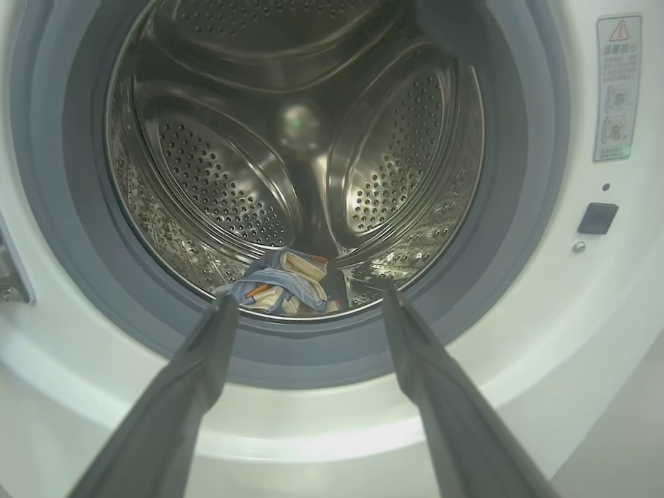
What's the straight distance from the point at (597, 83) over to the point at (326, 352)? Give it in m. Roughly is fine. 0.26
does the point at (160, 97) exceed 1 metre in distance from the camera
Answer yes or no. no
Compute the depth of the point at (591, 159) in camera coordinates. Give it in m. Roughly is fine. 0.22
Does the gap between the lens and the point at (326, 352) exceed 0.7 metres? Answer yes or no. no
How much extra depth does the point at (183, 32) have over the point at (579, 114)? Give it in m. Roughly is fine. 0.26
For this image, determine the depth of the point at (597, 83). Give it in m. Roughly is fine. 0.20
